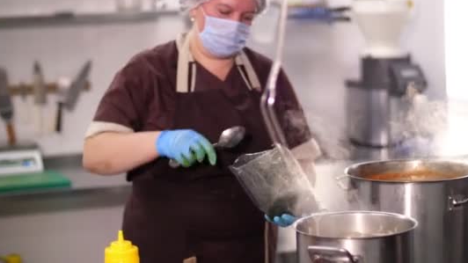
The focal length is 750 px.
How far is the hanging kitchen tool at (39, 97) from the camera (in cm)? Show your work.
Edges: (38, 61), (41, 135)
Physical size parallel to the image plane ≈ 29.3 cm
Apparent size = sqrt((41 - 38)^2 + (135 - 61)^2) = 74 px
Depth = focal length * physical size / apparent size = 750 * 29.3 / 74 = 297.0 cm
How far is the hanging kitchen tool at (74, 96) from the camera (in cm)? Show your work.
Edges: (90, 60), (57, 132)
Physical size parallel to the image plane ≈ 31.6 cm
Apparent size = sqrt((90 - 57)^2 + (132 - 60)^2) = 79 px
Depth = focal length * physical size / apparent size = 750 * 31.6 / 79 = 300.0 cm
